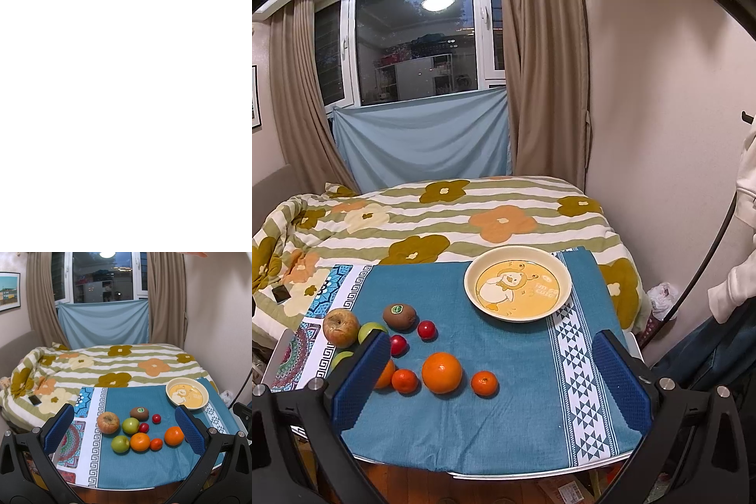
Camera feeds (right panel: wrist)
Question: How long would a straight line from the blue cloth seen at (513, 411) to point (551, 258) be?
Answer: 30.7 cm

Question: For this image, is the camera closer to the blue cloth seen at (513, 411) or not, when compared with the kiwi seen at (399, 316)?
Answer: yes

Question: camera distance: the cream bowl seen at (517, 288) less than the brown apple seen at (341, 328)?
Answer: no

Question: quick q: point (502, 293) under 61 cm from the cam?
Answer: yes

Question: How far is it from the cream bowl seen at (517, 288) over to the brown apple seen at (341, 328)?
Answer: 33.1 cm

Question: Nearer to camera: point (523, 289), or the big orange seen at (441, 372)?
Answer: the big orange seen at (441, 372)

